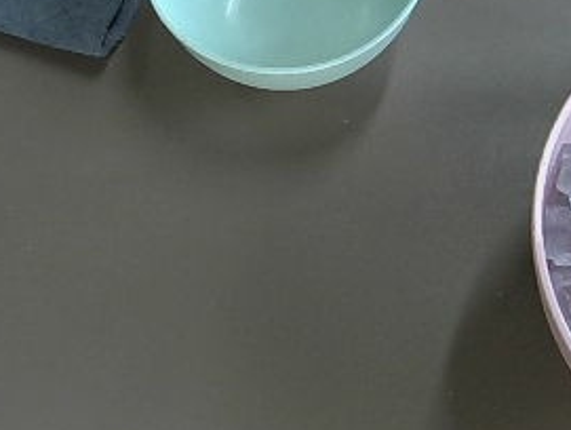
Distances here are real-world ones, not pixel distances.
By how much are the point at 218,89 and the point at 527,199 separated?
0.160 m

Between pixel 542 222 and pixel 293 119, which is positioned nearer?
pixel 542 222

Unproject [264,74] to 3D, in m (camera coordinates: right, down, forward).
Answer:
(-0.009, -0.062, 0.429)

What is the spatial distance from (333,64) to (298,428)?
6.33 inches

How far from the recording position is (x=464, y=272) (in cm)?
44.9

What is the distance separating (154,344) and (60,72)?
15.4 centimetres

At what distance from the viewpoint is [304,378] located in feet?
1.433

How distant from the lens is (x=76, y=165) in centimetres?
48.0

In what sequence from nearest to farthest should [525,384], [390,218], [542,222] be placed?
[542,222] → [525,384] → [390,218]

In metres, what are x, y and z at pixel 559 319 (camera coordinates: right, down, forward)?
(0.094, 0.036, 0.341)

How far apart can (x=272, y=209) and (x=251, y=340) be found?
6.4 cm

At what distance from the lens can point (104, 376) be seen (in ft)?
1.452

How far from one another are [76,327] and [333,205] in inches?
5.27

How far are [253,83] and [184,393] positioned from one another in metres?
0.145

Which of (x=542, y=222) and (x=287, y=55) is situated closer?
(x=542, y=222)

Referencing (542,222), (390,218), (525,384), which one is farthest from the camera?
(390,218)

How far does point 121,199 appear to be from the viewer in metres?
0.472

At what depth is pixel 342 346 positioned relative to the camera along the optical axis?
441 mm

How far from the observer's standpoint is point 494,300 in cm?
44.4

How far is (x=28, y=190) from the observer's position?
47.7 centimetres

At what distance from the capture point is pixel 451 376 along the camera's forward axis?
0.433 metres

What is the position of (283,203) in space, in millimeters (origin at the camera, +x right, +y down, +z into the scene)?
(-1, -6, 466)

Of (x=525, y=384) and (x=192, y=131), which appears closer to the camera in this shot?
(x=525, y=384)
